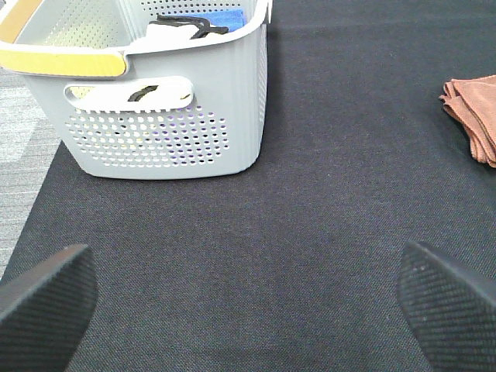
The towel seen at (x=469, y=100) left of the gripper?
no
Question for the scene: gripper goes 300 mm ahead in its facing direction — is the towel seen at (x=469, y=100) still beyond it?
yes
